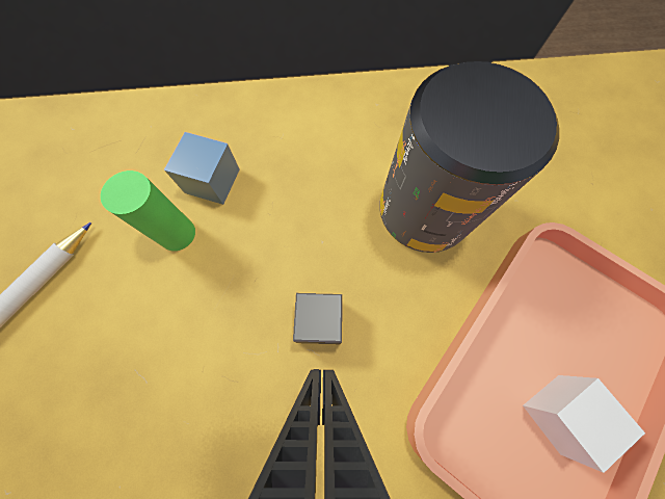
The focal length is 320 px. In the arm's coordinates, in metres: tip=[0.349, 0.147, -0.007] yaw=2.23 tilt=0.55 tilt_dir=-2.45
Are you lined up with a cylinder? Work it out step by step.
Cylinder: at (147, 210)
Going straight down, the gripper lands at: (324, 371)
Gap right in the picture ≈ -0.106 m
Gap up in the picture ≈ 0.091 m
Picture right, in the arm's axes = (cos(yaw), sin(yaw)) = (cos(2.23), sin(2.23)) = (-0.612, 0.790)
Picture up, in the arm's axes = (-sin(yaw), cos(yaw)) = (-0.790, -0.612)
Move = gap right · picture right + gap up · picture up = -0.106 · (-0.612, 0.790) + 0.091 · (-0.790, -0.612) = (-0.007, -0.139) m
New position = tip + move = (0.349, 0.147) + (-0.007, -0.139) = (0.342, 0.008) m
Distance to move = √((-0.007)² + (-0.139)²) = 0.139 m
Lined up (within 0.02 m)? 0.139 ≥ 0.02, so no
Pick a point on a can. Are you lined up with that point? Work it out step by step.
Can: at (464, 152)
Going straight down, the gripper lands at: (324, 371)
Gap right in the picture ≈ 0.065 m
Gap up in the picture ≈ 0.099 m
Picture right, in the arm's axes = (cos(yaw), sin(yaw)) = (cos(2.23), sin(2.23)) = (-0.612, 0.790)
Picture up, in the arm's axes = (-sin(yaw), cos(yaw)) = (-0.790, -0.612)
Move = gap right · picture right + gap up · picture up = 0.065 · (-0.612, 0.790) + 0.099 · (-0.790, -0.612) = (-0.118, -0.009) m
New position = tip + move = (0.349, 0.147) + (-0.118, -0.009) = (0.231, 0.138) m
Distance to move = √((-0.118)² + (-0.009)²) = 0.118 m
Lined up (within 0.02 m)? 0.118 ≥ 0.02, so no
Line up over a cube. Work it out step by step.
Cube: at (318, 318)
Going straight down, the gripper lands at: (324, 371)
Gap right in the picture ≈ -0.004 m
Gap up in the picture ≈ 0.032 m
Picture right, in the arm's axes = (cos(yaw), sin(yaw)) = (cos(2.23), sin(2.23)) = (-0.612, 0.790)
Picture up, in the arm's axes = (-sin(yaw), cos(yaw)) = (-0.790, -0.612)
Move = gap right · picture right + gap up · picture up = -0.004 · (-0.612, 0.790) + 0.032 · (-0.790, -0.612) = (-0.023, -0.023) m
New position = tip + move = (0.349, 0.147) + (-0.023, -0.023) = (0.326, 0.124) m
Distance to move = √((-0.023)² + (-0.023)²) = 0.033 m
Lined up before the move (within 0.02 m)? 0.033 ≥ 0.02, so no
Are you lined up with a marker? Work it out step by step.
Marker: at (38, 273)
Going straight down, the gripper lands at: (324, 371)
Gap right in the picture ≈ -0.204 m
Gap up in the picture ≈ 0.063 m
Picture right, in the arm's axes = (cos(yaw), sin(yaw)) = (cos(2.23), sin(2.23)) = (-0.612, 0.790)
Picture up, in the arm's axes = (-sin(yaw), cos(yaw)) = (-0.790, -0.612)
Move = gap right · picture right + gap up · picture up = -0.204 · (-0.612, 0.790) + 0.063 · (-0.790, -0.612) = (0.075, -0.200) m
New position = tip + move = (0.349, 0.147) + (0.075, -0.200) = (0.424, -0.053) m
Distance to move = √(0.075² + (-0.200)²) = 0.214 m
Lined up (within 0.02 m)? 0.214 ≥ 0.02, so no
